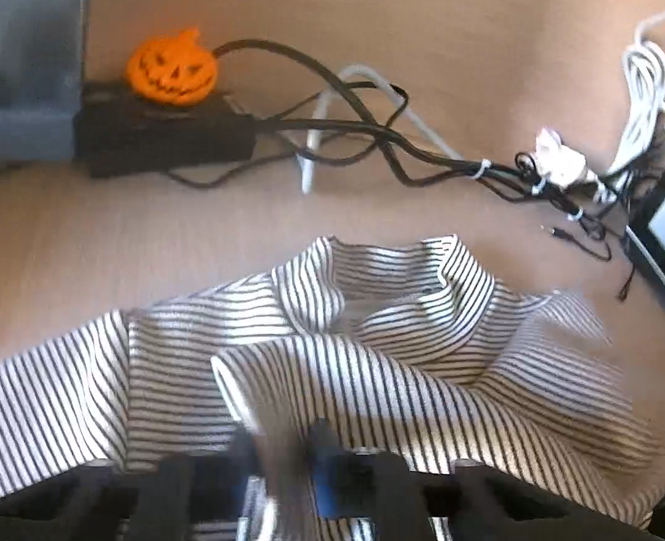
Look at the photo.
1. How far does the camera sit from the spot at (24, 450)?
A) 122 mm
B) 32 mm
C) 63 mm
A)
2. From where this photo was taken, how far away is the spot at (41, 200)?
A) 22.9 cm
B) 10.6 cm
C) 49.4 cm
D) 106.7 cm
A)
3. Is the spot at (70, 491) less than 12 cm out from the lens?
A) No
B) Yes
B)
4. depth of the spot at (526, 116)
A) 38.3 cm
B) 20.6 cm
A)
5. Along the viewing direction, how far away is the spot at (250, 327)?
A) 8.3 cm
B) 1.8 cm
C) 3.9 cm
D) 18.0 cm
D)
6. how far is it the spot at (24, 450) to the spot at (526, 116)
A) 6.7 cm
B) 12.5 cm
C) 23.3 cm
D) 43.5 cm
D)
